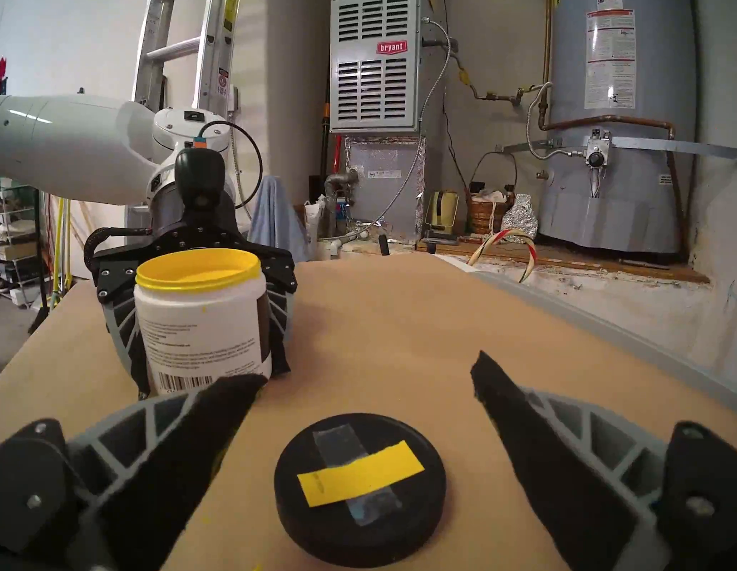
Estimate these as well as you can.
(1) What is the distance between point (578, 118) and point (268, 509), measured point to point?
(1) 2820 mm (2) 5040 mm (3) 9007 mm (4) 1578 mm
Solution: (4)
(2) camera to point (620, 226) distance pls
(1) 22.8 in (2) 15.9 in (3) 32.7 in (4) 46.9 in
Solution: (4)
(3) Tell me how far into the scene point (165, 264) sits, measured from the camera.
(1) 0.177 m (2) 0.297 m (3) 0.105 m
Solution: (1)
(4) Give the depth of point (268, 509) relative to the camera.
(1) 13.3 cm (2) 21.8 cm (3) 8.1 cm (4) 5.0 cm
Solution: (1)
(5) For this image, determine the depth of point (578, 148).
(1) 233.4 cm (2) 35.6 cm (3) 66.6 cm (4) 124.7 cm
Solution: (4)
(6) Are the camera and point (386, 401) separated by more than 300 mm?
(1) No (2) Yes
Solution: (1)
